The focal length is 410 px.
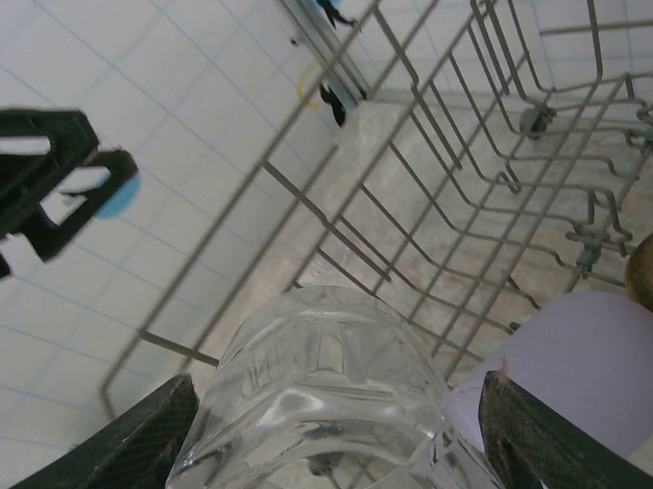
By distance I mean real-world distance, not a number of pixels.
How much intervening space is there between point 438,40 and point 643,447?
1.519ft

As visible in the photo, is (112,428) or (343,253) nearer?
(112,428)

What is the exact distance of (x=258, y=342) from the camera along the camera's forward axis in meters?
0.107

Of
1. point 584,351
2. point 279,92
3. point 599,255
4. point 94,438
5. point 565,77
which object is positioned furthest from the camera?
point 279,92

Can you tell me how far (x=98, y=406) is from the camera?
2.086 ft

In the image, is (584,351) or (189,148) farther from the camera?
(189,148)

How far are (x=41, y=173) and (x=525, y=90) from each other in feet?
1.641

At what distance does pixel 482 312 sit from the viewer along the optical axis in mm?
360

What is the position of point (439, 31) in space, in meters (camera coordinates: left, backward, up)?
(-0.138, -0.492, 0.258)

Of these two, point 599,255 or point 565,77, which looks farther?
point 565,77

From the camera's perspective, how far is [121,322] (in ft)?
2.018

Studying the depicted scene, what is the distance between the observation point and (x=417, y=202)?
1.575 feet

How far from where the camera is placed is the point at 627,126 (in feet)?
1.205

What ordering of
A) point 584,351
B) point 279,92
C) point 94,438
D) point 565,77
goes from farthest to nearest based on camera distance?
point 279,92 > point 565,77 > point 584,351 > point 94,438

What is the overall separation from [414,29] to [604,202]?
306 mm

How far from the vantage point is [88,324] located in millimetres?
588

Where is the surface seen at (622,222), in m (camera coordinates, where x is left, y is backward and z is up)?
(-0.244, -0.331, 0.018)

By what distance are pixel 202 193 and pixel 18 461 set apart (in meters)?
0.475

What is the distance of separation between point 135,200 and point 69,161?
0.454 meters

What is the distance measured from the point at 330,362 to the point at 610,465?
0.196 feet

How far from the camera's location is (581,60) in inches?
15.84

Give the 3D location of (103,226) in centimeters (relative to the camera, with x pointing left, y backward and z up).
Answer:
(30.5, -55.8, 2.4)

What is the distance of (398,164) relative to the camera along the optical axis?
0.534 meters
